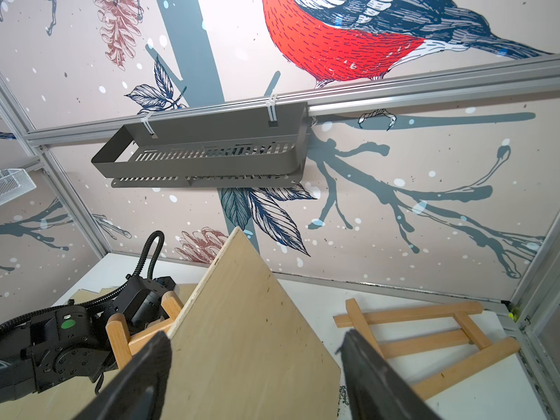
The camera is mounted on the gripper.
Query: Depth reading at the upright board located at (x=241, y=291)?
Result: The depth is 26.8cm.
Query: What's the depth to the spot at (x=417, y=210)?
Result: It's 49.9cm away.
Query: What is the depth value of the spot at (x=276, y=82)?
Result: Somewhere near 43.3cm.
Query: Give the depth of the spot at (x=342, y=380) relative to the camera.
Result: It's about 43.7cm away.
